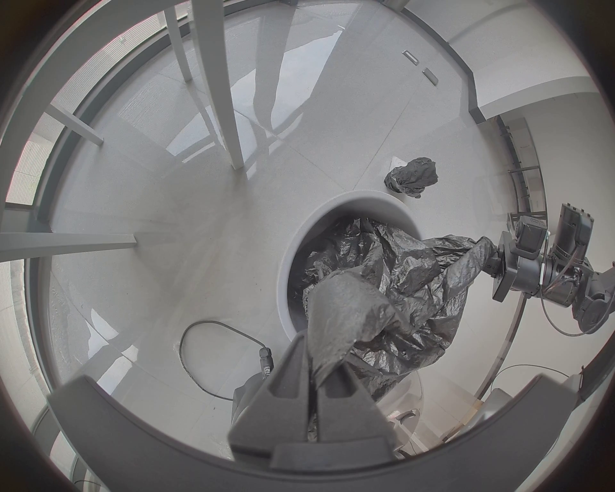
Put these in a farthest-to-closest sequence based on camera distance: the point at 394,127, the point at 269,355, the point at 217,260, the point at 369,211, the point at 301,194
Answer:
the point at 394,127 → the point at 301,194 → the point at 217,260 → the point at 269,355 → the point at 369,211

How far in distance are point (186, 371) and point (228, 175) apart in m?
0.55

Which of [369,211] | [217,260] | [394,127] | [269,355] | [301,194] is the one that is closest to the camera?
[369,211]

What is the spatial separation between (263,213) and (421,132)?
71.3cm

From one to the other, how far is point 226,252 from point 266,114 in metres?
0.38

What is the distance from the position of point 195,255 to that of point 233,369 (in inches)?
12.97

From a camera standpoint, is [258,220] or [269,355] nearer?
[269,355]

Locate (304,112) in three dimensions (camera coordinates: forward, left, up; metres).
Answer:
(0.389, 0.009, 0.381)

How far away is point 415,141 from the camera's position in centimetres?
50.6

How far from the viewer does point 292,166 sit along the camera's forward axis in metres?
0.39

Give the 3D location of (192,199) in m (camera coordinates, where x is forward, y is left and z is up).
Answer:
(0.332, 0.269, 0.112)

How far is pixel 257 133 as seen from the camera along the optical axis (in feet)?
1.19

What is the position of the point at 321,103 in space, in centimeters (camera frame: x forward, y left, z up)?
(40.0, -4.2, 43.2)

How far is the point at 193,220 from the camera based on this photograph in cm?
33.6

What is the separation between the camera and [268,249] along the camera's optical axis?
0.39 metres

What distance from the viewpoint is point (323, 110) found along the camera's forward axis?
0.40 metres

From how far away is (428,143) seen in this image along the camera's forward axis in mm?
529

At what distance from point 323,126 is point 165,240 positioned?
0.51 m

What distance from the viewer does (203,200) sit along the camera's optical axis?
13.37 inches

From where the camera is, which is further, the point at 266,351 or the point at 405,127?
the point at 405,127

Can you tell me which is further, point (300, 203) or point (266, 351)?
point (300, 203)

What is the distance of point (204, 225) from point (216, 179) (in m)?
0.11

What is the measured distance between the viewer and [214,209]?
1.144 ft
